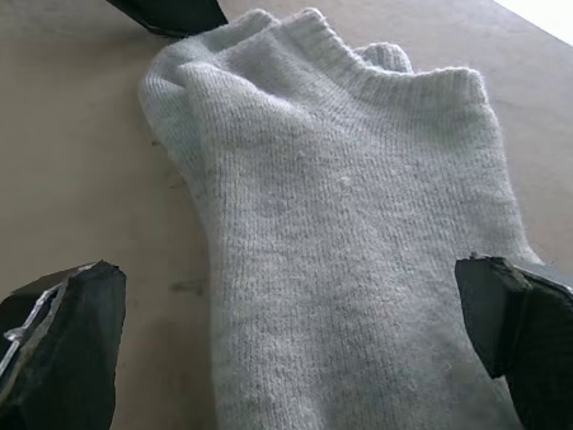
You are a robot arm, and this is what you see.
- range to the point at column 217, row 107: 142 millimeters
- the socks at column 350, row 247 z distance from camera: 119 millimeters
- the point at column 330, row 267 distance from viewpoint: 115 millimeters
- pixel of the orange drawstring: not in the image
